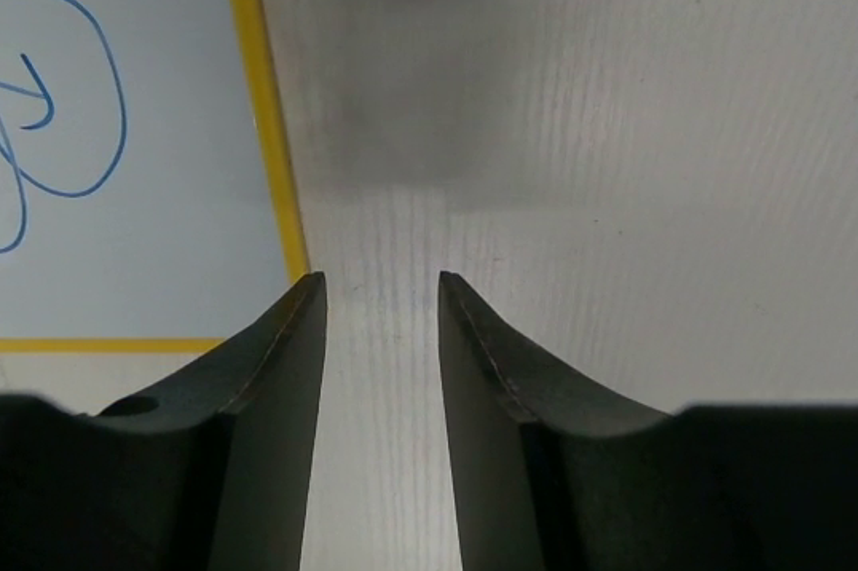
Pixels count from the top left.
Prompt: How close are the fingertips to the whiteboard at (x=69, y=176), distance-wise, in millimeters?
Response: around 94 millimeters

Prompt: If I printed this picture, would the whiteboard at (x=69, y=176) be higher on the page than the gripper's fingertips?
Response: yes

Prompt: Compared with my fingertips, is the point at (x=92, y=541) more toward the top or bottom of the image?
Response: bottom

